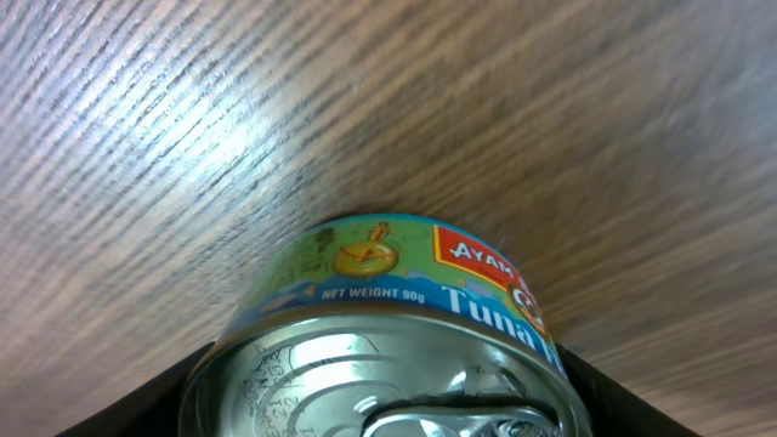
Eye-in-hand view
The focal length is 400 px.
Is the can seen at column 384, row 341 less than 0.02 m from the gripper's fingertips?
no
